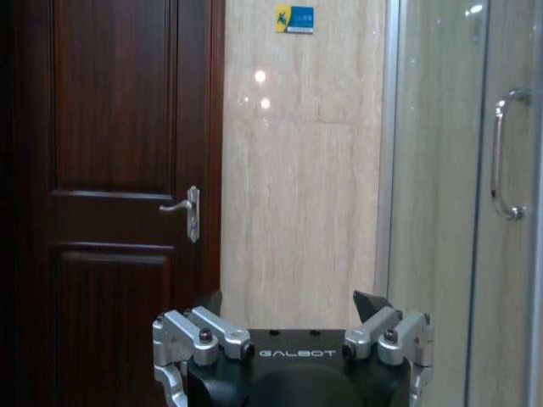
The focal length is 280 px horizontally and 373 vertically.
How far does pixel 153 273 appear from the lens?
1002 mm

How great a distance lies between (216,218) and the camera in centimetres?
88.3

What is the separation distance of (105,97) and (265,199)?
64.6 centimetres

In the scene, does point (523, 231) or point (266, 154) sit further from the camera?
point (266, 154)

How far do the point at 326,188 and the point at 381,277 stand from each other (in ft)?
0.931

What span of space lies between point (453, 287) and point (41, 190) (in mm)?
1299

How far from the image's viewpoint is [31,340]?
99.8 centimetres

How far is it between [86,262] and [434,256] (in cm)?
113.1

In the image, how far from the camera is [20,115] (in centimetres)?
97.2

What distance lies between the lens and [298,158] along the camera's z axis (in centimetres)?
90.6

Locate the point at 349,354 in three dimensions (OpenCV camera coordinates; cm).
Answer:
(3.5, 5.1, 12.6)

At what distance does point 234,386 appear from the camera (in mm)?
114

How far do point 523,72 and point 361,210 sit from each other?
0.511 metres

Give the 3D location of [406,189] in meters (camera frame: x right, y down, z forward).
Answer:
(0.414, -0.041, 0.856)

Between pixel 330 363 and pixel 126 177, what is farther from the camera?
pixel 126 177

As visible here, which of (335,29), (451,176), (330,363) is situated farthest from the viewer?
(335,29)

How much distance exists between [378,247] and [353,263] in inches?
3.63

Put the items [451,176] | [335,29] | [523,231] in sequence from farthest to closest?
[335,29] > [451,176] > [523,231]

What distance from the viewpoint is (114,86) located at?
0.980 metres

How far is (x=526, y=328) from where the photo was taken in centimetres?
44.3

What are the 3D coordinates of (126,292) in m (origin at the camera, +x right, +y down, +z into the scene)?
(-0.546, 0.236, 1.003)

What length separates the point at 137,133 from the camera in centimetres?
98.8
